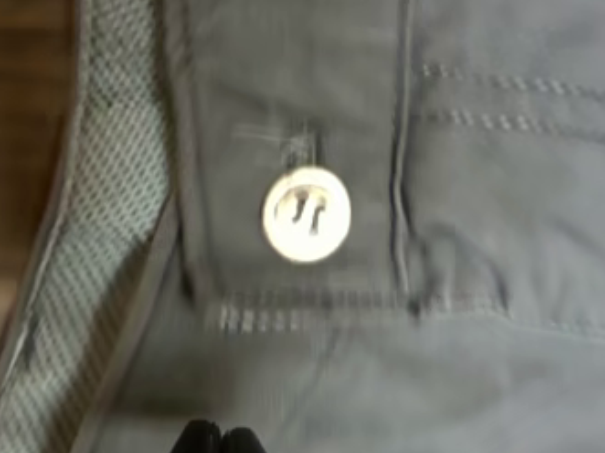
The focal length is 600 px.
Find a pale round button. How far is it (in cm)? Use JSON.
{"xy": [307, 201], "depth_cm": 11.0}
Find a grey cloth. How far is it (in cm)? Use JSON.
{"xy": [510, 382], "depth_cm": 12.6}
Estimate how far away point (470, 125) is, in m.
0.111
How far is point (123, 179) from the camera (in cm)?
10.4
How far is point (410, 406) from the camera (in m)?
0.123
